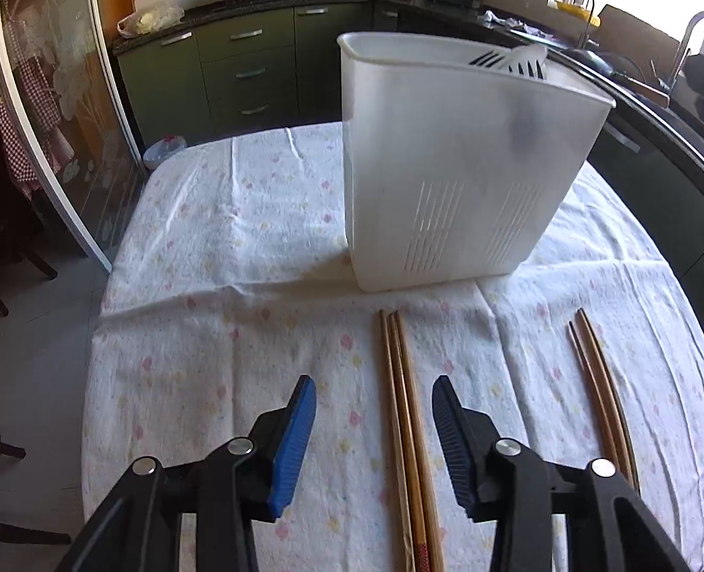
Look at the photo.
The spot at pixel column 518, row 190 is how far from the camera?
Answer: About 0.165 m.
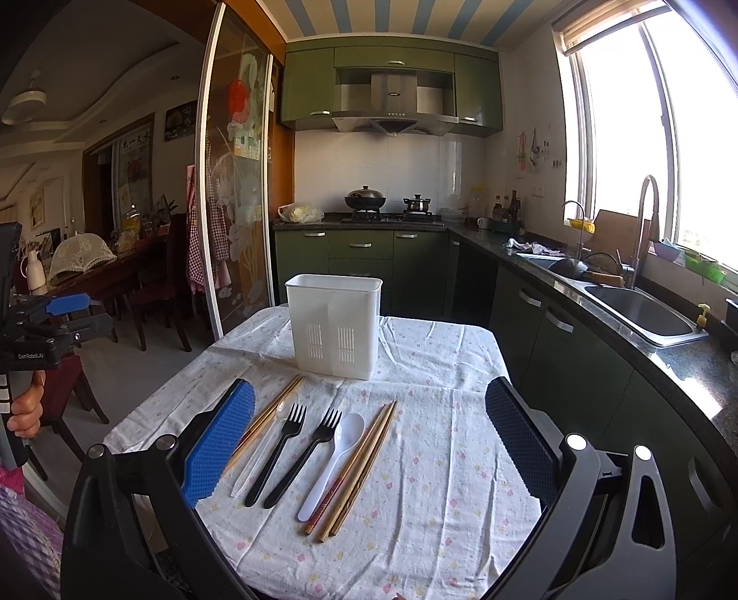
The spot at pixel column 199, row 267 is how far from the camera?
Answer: About 1.471 m.
